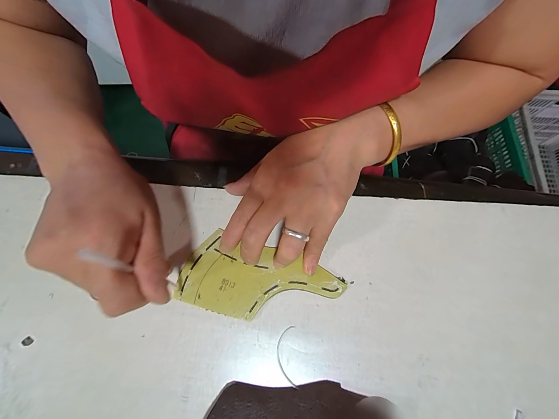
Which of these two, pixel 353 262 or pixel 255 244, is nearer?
pixel 255 244

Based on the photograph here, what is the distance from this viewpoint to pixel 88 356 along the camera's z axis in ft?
0.694

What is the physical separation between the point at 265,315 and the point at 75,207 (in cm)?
16.5

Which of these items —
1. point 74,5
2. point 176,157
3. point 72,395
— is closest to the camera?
point 74,5

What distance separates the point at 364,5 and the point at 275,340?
0.253 meters

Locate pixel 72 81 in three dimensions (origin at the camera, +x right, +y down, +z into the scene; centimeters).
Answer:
(-18.4, -11.4, 21.8)

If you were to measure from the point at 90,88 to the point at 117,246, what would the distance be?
0.608 feet

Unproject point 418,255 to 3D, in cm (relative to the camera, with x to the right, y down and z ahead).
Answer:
(13.6, 4.5, 24.0)

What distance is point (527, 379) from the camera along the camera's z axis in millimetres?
214

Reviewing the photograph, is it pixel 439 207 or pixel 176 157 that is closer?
pixel 439 207

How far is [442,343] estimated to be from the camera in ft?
0.712

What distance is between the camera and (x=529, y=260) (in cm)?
24.3

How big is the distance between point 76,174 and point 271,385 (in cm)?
22.2

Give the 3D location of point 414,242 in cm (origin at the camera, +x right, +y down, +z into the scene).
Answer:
(13.4, 3.3, 24.3)

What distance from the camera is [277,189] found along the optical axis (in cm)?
19.4

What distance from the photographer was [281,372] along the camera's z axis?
0.211m

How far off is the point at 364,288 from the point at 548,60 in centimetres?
24.8

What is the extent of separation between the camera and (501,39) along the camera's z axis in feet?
0.649

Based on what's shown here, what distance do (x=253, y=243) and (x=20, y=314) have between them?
0.225 m

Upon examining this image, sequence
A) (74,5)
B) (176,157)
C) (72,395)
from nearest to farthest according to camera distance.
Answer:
(74,5), (72,395), (176,157)

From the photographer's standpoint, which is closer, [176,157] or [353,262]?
[353,262]

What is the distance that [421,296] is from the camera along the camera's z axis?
23.0 cm

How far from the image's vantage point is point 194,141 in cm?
34.7
